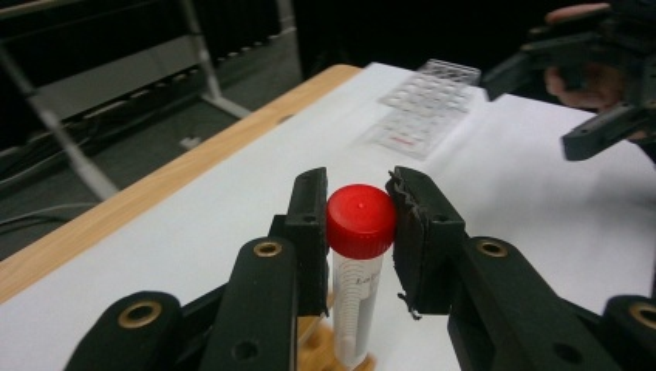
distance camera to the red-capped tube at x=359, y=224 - 8.6 centimeters
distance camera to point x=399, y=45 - 120.9 centimeters
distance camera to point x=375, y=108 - 57.8 centimeters
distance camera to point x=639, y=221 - 36.2 centimeters
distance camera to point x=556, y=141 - 47.5 centimeters
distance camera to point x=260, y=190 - 44.4 centimeters
